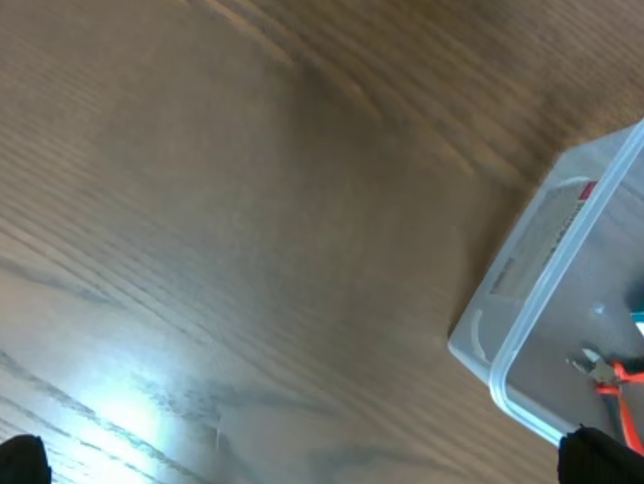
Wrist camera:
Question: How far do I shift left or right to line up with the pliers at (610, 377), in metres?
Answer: Right 0.203 metres.

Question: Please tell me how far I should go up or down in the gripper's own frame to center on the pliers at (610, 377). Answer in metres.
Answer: Down 0.173 metres.

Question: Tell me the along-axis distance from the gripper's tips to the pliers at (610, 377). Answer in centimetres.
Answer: 24.3 centimetres.

